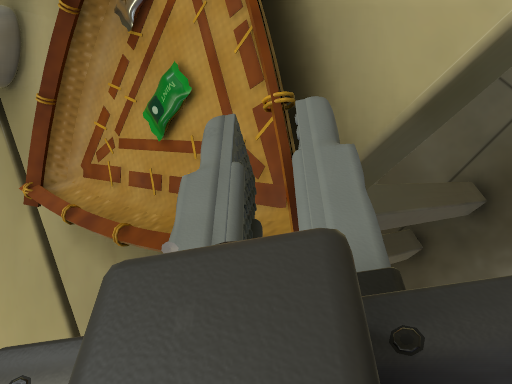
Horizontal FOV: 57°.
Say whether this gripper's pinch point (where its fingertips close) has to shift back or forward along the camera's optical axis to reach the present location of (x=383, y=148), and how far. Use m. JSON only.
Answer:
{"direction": "forward", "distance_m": 0.042}

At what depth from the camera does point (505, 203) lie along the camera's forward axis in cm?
90.9

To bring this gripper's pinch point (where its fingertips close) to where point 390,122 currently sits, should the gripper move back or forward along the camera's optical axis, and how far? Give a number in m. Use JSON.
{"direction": "forward", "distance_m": 0.031}

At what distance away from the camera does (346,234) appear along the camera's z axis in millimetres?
97

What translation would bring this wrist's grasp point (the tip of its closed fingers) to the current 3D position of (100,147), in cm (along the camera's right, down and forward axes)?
(-11.7, -1.5, 17.7)

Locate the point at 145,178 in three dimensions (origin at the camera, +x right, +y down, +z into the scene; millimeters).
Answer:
(-70, -9, 297)

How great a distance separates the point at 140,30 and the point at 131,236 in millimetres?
131

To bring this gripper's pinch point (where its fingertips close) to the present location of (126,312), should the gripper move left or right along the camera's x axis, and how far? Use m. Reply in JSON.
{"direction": "left", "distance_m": 0.021}

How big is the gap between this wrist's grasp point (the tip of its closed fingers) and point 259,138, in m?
0.07

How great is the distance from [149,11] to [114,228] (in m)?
0.14

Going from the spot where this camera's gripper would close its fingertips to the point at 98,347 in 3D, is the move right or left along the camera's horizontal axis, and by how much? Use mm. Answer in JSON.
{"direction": "left", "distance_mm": 23}

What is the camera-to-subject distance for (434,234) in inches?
39.52

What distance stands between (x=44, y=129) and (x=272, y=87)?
0.23 metres

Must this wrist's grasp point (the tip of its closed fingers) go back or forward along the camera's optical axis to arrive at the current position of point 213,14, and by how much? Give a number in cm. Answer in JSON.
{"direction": "forward", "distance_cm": 9.5}

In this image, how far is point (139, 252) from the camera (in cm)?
31.0

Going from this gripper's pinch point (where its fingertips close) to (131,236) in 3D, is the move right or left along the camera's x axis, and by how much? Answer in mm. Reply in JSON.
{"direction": "left", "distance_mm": 76}

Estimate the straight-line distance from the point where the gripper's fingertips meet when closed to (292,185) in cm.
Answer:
2.9

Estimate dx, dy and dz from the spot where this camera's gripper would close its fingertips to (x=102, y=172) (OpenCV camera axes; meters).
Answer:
(-0.115, 0.003, 0.175)

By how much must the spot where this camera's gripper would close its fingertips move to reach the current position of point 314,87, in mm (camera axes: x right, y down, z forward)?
(21, -31, 55)

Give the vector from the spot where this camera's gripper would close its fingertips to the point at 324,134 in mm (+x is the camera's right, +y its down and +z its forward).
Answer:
(13, 1, -29)
